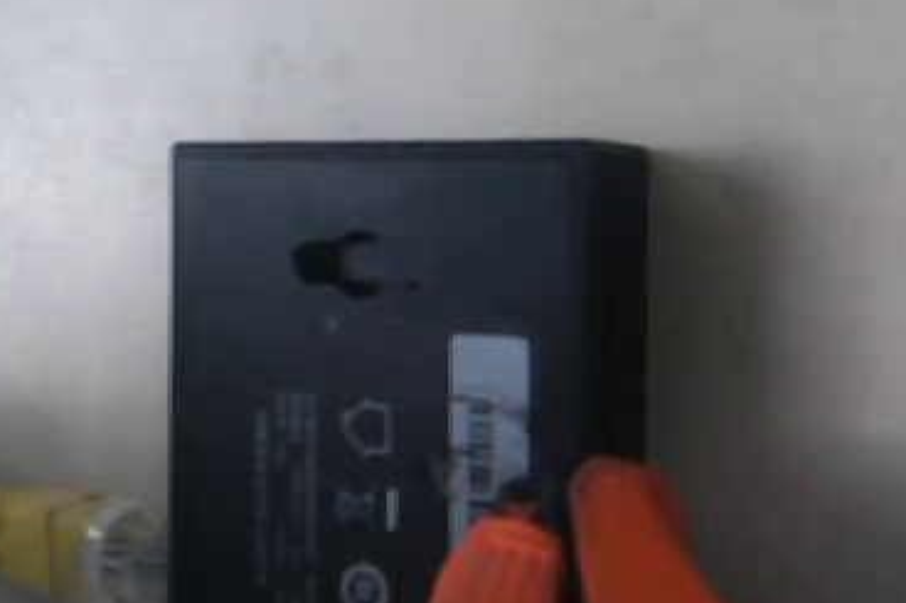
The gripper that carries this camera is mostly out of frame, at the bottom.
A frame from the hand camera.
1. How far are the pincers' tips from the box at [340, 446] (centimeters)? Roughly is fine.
3 cm
